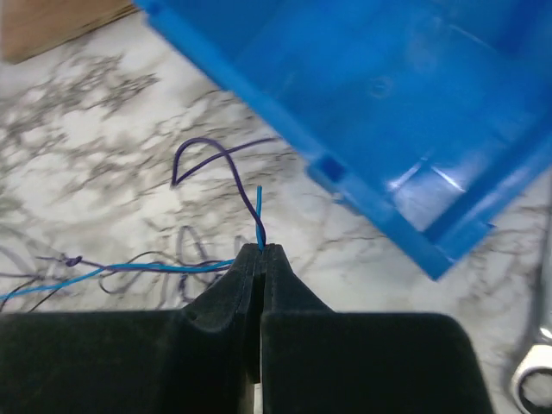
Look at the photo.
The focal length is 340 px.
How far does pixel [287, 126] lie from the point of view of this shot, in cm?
14.7 cm

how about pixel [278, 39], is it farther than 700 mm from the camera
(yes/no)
No

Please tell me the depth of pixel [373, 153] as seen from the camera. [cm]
24.3 cm

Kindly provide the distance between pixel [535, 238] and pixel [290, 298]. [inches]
7.8 in

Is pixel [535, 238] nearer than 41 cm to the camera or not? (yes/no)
Yes

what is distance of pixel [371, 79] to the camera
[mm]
249 mm

